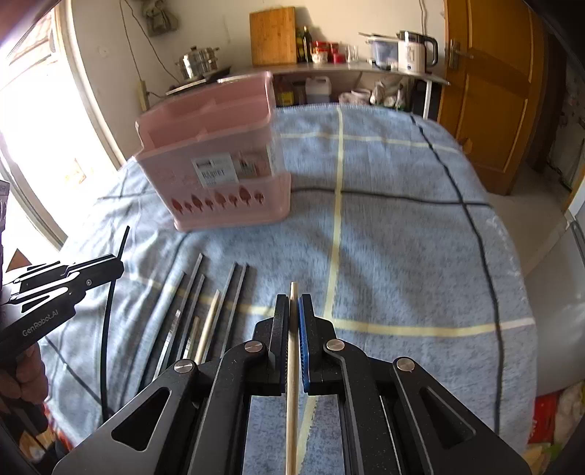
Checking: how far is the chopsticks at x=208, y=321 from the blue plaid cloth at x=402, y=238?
Around 19.5 cm
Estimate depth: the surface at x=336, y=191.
Around 25.5 cm
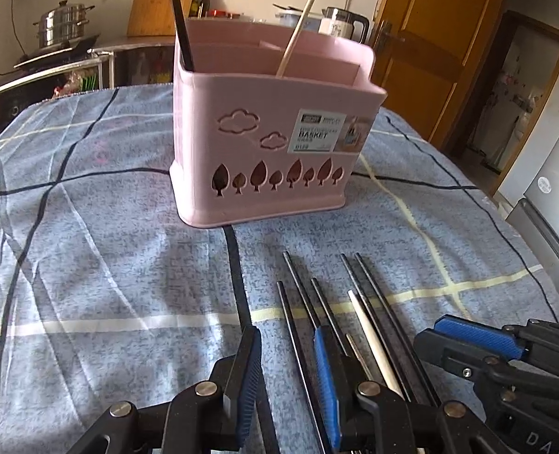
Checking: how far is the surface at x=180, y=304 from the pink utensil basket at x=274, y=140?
Around 11.8 cm
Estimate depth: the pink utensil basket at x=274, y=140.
Around 18.3 cm
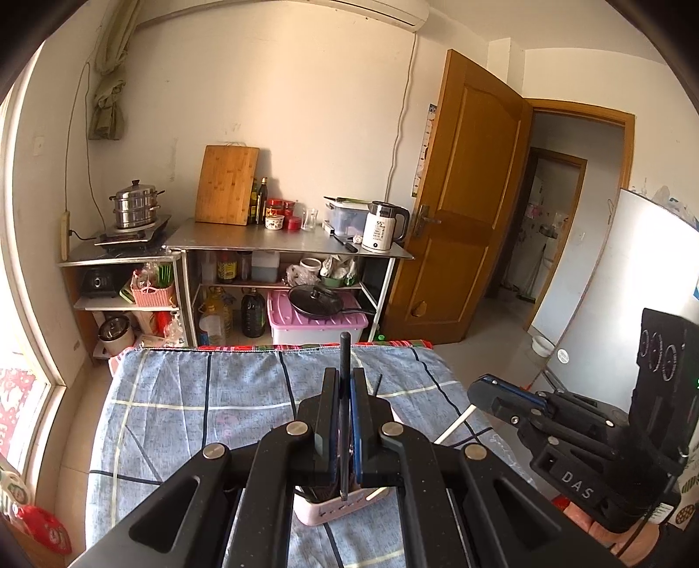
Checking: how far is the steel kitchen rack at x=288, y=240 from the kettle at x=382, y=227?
Around 45.0 cm
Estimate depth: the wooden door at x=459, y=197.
Around 136.2 cm
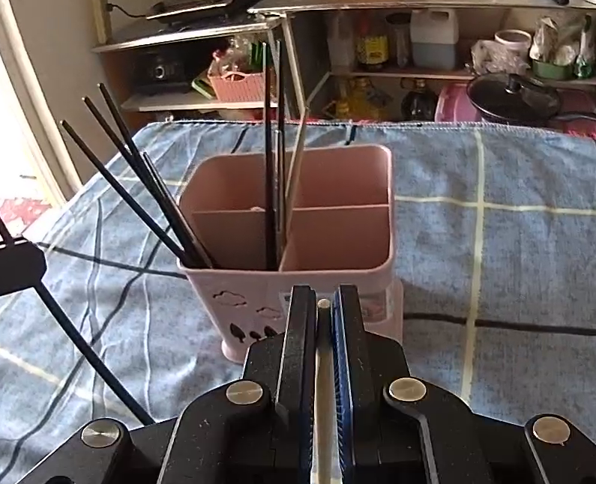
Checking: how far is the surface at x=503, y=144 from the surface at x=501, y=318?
Around 26.4 cm
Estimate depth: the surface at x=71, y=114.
Around 144.7 cm
